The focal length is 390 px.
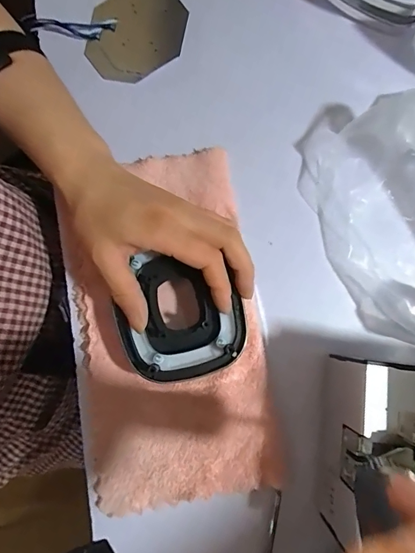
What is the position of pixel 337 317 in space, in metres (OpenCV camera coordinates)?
(0.115, 0.036, 0.349)

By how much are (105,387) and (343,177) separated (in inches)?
11.04

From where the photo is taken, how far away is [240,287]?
0.309 m

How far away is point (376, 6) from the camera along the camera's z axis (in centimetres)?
35.9

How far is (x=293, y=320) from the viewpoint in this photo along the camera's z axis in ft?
1.149

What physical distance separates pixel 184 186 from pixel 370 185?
0.563 feet

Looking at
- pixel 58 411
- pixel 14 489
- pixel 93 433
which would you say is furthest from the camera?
pixel 14 489

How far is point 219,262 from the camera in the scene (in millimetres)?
289

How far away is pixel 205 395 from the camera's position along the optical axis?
12.99 inches

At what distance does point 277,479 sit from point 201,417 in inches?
2.96

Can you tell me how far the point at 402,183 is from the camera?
0.368 metres

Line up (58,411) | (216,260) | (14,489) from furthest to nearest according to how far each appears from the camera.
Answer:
1. (14,489)
2. (58,411)
3. (216,260)

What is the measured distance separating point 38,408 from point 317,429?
28.4 centimetres

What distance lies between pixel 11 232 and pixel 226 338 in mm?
189

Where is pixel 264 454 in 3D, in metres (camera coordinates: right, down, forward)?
(0.046, 0.143, 0.320)

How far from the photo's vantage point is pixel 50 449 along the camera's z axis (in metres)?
0.470

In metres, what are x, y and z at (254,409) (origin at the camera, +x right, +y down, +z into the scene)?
(0.039, 0.109, 0.327)

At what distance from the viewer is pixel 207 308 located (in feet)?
1.023

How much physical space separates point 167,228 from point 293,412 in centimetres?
18.4

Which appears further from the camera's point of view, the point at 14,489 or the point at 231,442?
the point at 14,489

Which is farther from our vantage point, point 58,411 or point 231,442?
point 58,411

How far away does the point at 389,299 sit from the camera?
0.344m
